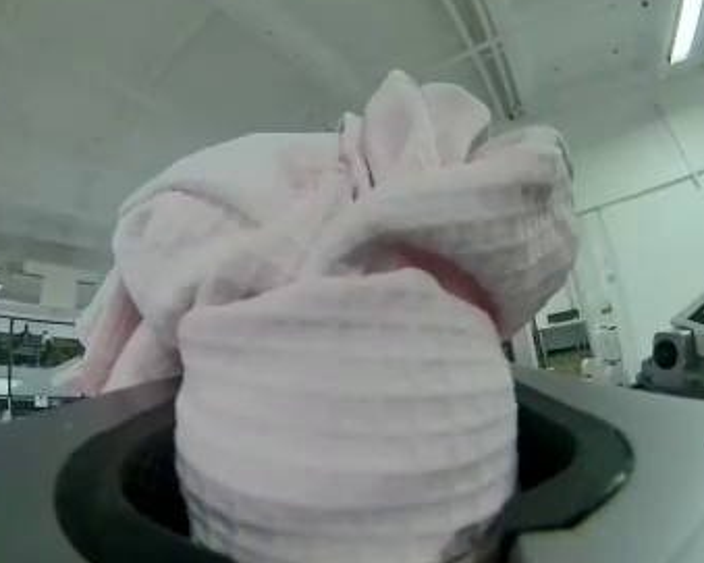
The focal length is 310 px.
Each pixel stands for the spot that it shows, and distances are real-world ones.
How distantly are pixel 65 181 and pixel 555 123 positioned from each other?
19.978ft

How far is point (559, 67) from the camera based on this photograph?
2260mm

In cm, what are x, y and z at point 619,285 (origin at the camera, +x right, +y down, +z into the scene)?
(251.7, 15.7, 250.0)

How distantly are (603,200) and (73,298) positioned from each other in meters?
7.666

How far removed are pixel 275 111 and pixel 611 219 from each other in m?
3.528

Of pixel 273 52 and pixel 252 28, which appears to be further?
pixel 273 52

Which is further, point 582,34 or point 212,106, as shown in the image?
point 212,106

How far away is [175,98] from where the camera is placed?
243.7 centimetres

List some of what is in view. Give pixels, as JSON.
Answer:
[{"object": "garment", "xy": [349, 356]}]

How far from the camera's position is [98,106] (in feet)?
7.505

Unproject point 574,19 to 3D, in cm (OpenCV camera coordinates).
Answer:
(188.9, -202.7, 168.4)

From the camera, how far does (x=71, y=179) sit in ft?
10.434

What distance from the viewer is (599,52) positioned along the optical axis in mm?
2009

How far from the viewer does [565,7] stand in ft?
5.166

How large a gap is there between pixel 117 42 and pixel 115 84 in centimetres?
51.8

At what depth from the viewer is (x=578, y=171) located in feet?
8.516

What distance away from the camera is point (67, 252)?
15.077 feet
